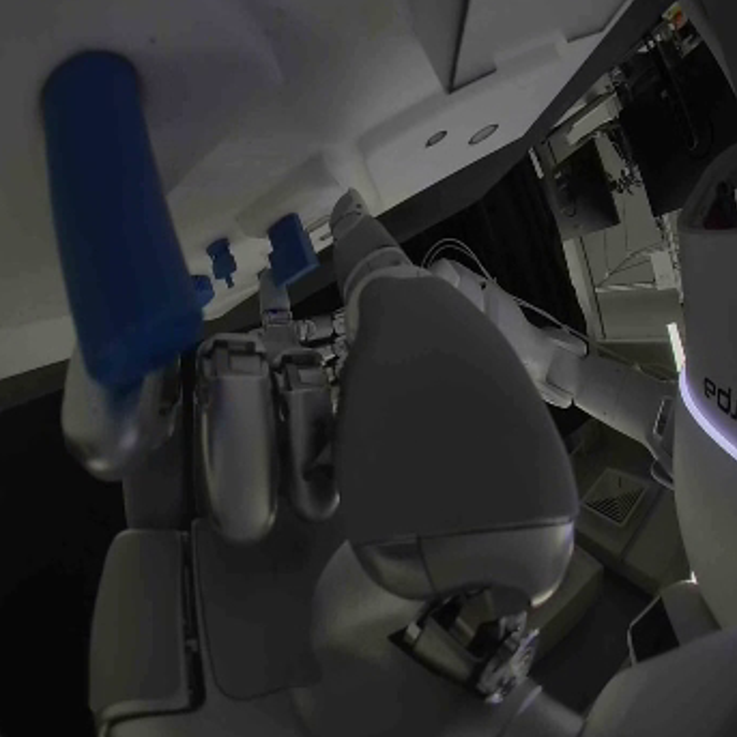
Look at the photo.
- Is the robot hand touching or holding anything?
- The fingertip on the left seems to be touching a long blue piece, though it's hard to tell if it is gripping it.
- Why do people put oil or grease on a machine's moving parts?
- It reduces friction, so the parts move smoothly and wear out more slowly.
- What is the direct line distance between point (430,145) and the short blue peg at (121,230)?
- About 0.16 m.
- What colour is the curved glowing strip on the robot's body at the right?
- The glowing strip is white with a slight purple tint.
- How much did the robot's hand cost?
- Can't tell from the photo.
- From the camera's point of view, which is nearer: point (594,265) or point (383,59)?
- Point (383,59).
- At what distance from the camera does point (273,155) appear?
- About 0.09 m.
